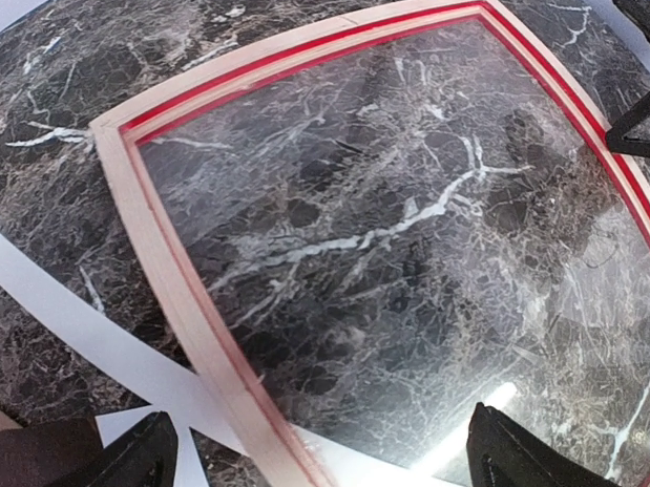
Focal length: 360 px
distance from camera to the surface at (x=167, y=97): 18.7 cm
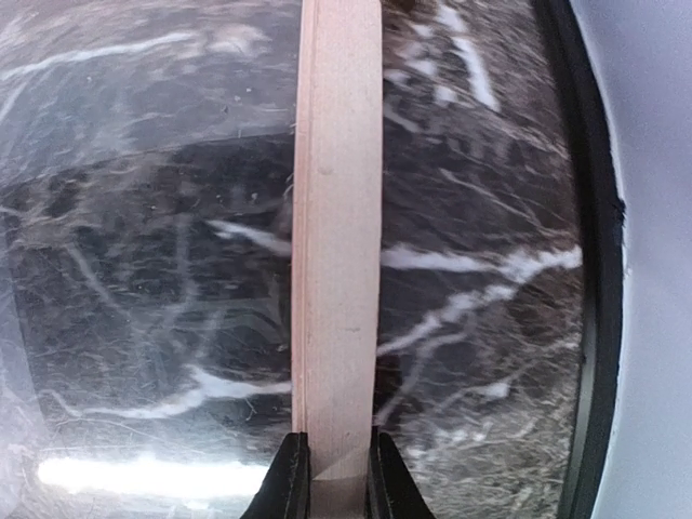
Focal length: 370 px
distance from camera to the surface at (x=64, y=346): 9.6 cm
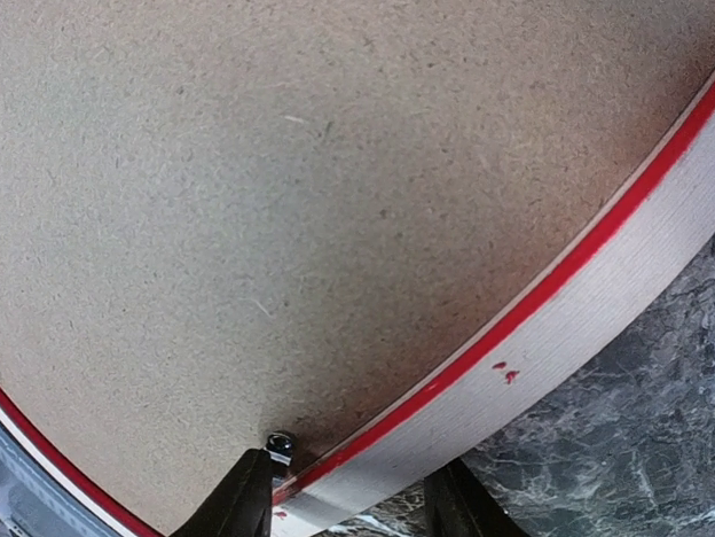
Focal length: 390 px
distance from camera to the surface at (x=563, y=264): 6.1 cm
